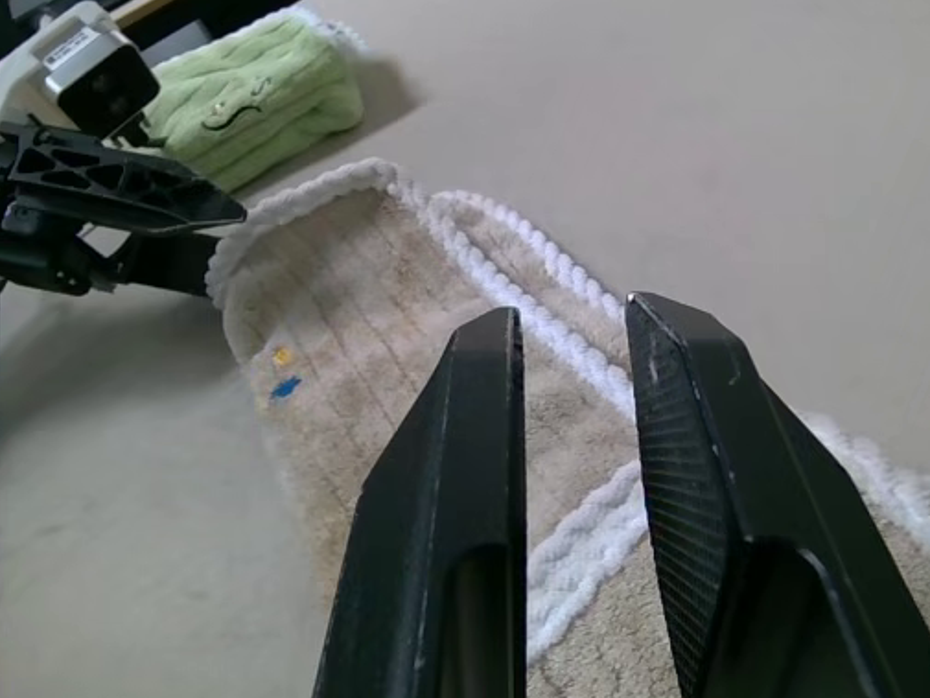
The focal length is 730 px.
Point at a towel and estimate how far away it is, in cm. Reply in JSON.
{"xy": [247, 100], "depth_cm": 38.3}
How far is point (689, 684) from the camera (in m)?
0.068
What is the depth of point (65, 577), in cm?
24.1
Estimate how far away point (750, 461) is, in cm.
6.5
